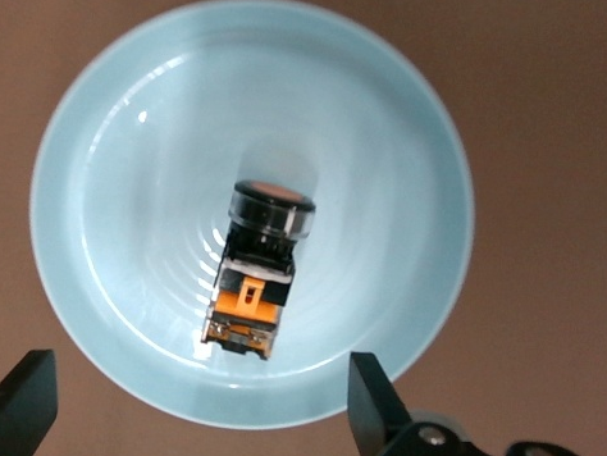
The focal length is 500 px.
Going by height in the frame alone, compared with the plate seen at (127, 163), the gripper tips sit lower.
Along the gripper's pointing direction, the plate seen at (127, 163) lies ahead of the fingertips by 61 millimeters.
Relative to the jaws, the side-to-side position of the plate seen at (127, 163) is 37 millimeters to the left.
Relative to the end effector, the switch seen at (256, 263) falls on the right.
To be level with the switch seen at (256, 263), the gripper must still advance 31 millimeters.
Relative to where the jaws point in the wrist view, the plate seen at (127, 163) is 70 millimeters up.
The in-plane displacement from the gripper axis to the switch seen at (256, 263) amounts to 19 millimeters to the right and 32 millimeters up.
